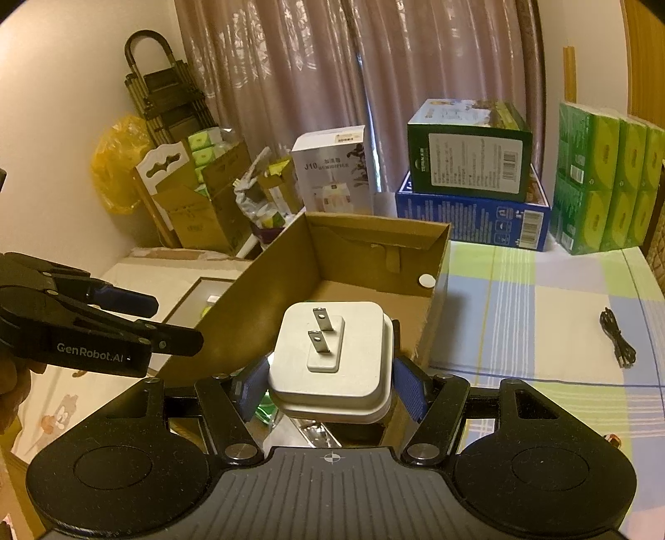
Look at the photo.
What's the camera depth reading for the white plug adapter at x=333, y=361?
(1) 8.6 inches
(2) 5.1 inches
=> 2
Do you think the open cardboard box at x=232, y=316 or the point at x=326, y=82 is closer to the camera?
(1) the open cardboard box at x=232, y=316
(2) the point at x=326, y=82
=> 1
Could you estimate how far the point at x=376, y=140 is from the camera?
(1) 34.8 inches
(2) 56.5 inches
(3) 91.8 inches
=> 2
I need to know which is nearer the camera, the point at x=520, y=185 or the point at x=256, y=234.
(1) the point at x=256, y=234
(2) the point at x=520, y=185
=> 2
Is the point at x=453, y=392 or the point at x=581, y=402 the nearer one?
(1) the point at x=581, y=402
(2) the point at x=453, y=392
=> 2
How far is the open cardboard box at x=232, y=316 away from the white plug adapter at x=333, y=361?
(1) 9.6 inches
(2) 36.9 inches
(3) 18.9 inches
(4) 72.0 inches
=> 1
